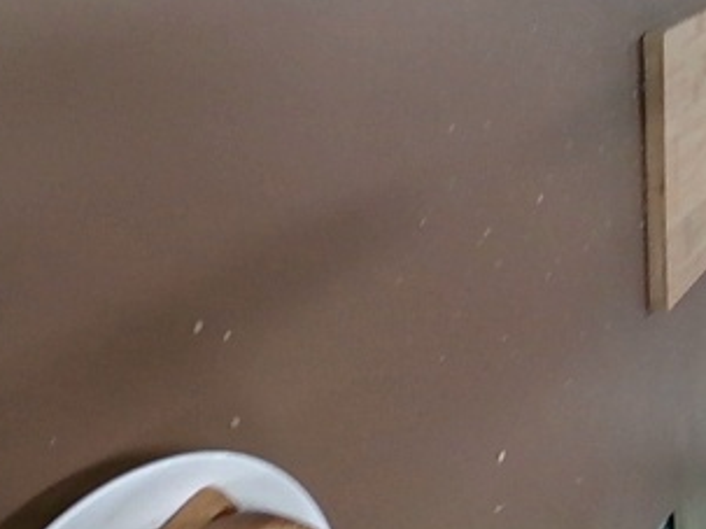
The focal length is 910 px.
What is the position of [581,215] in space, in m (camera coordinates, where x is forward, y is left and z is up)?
(0.695, -0.168, 0.035)

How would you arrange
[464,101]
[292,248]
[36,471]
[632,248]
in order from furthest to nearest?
[632,248] → [464,101] → [292,248] → [36,471]

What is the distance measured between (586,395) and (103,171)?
507mm

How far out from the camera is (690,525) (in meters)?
1.020

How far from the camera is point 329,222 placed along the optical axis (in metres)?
0.439

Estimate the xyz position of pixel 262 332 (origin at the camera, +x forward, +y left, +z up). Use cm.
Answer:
(40.2, 4.1, -3.1)

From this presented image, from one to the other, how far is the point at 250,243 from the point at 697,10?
2.105 ft

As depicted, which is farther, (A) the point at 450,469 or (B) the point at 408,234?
(A) the point at 450,469

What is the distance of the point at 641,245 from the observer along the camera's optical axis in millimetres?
807

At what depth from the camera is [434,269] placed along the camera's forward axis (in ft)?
1.718

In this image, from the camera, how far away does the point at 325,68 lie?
43.1 centimetres

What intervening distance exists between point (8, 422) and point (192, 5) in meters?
0.176

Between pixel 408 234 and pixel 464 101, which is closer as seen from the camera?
pixel 408 234

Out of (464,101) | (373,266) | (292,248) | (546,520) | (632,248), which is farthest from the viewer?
(632,248)

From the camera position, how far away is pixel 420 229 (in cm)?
50.8

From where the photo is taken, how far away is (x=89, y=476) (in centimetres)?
32.6

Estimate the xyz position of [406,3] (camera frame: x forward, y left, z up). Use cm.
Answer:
(48.3, -2.6, 13.3)

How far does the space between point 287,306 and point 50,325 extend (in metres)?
0.132

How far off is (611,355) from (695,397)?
271 millimetres

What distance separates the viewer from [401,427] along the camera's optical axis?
50.6 centimetres

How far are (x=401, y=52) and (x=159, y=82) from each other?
0.564ft

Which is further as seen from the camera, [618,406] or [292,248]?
[618,406]

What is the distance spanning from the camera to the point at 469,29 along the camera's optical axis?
1.763 feet
